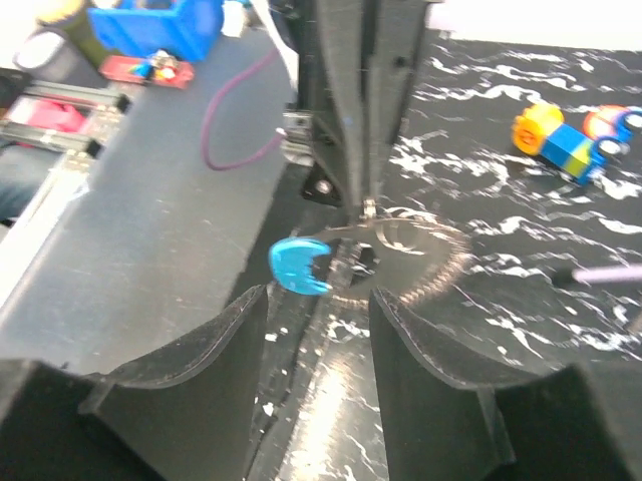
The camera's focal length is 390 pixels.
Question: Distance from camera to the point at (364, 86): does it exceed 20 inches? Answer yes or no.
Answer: No

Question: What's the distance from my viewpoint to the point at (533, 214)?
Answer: It's roughly 49.6 centimeters from the lens.

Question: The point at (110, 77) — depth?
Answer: Roughly 81.4 centimeters from the viewpoint.

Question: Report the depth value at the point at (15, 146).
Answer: The depth is 80.3 centimeters.

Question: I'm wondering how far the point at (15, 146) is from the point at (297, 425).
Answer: It's about 80.9 centimeters.

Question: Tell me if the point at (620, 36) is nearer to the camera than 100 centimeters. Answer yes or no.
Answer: Yes

